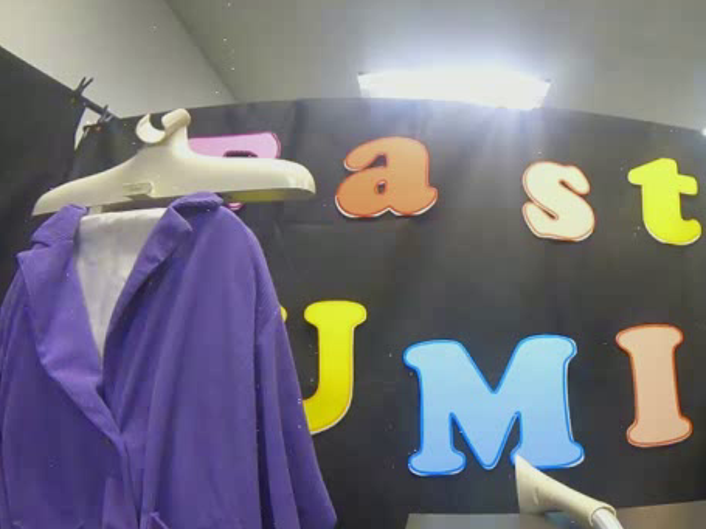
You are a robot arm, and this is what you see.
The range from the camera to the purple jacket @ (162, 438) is four hundred ten millimetres.
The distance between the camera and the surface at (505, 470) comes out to eight hundred seventy-eight millimetres.
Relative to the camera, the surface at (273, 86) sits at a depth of three thousand six hundred four millimetres.
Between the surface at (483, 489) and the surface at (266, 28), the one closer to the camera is the surface at (483, 489).
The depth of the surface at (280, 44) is three thousand one hundred forty millimetres.
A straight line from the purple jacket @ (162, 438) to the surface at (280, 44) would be three thousand three hundred thirty-three millimetres long.
